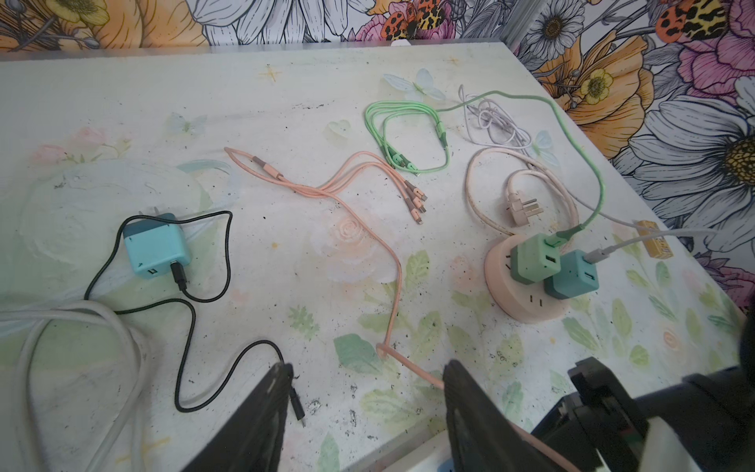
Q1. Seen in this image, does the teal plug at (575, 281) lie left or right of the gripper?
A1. right

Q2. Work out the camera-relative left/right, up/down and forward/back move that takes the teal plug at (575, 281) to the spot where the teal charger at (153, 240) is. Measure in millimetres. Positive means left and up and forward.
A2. 416, 43, -45

